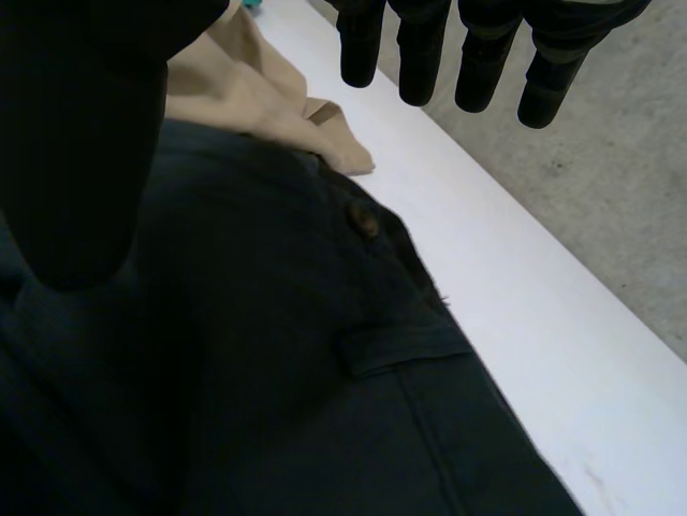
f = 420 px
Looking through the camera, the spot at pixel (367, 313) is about fifteen centimetres away.
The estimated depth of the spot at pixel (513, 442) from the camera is fourteen centimetres.
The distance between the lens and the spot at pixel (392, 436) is twelve centimetres.
